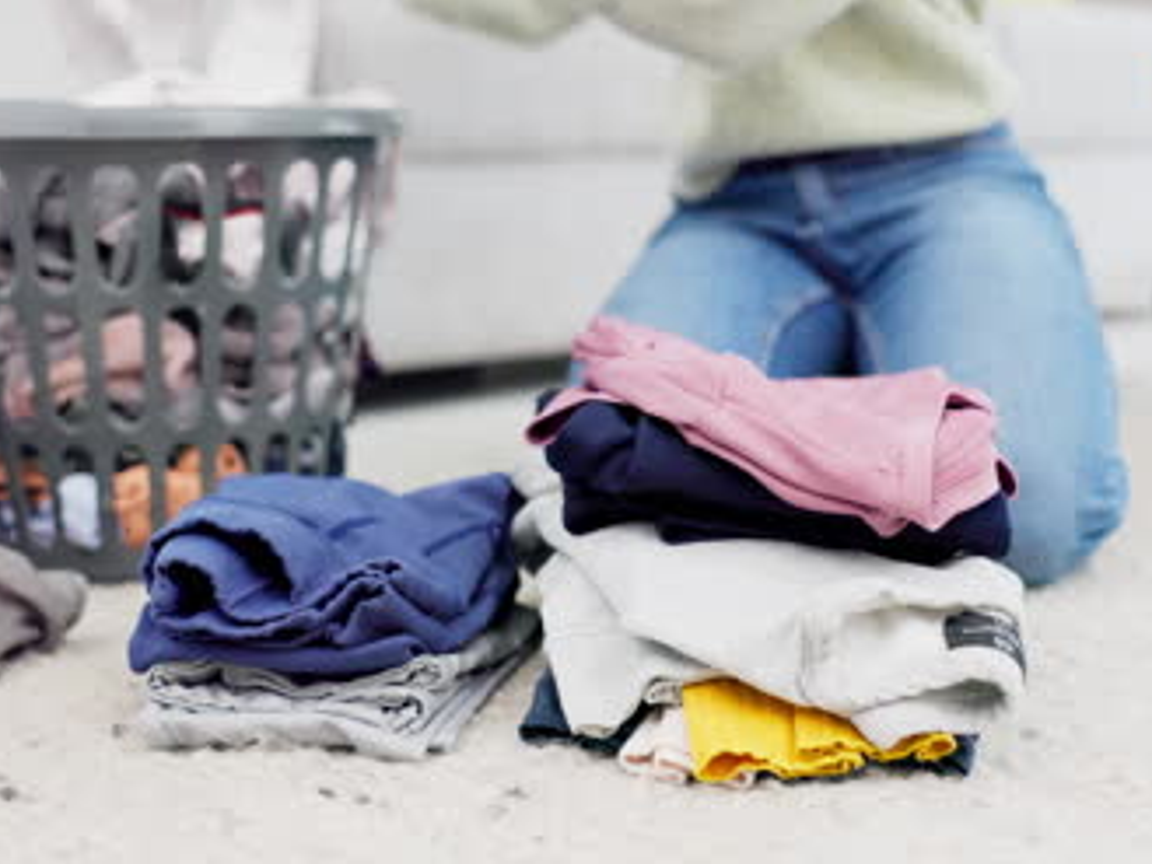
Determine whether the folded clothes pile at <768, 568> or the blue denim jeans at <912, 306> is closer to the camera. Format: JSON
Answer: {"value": "folded clothes pile"}
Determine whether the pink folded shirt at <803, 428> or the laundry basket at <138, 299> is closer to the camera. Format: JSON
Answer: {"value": "pink folded shirt"}
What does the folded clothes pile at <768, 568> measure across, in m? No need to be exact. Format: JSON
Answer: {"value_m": 0.35}
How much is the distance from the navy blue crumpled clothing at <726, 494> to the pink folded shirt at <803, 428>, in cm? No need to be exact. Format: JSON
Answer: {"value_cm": 7}
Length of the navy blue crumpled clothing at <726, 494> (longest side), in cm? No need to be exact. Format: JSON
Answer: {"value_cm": 32}
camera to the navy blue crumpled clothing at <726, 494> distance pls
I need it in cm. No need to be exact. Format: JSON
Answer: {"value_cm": 182}
